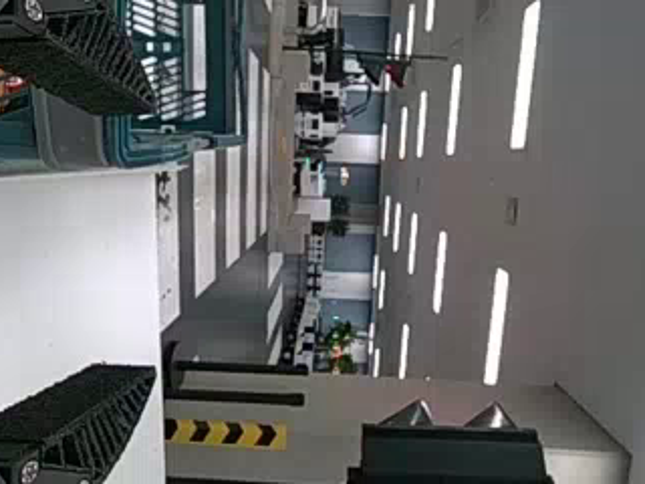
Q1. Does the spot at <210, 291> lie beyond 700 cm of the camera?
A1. No

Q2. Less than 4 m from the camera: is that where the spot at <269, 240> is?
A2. No

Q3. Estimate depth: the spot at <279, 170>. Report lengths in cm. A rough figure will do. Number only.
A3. 707

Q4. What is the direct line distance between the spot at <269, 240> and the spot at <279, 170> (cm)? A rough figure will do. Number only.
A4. 119

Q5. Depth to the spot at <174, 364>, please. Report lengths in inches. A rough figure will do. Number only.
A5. 109

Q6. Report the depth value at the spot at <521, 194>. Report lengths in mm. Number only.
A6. 3947

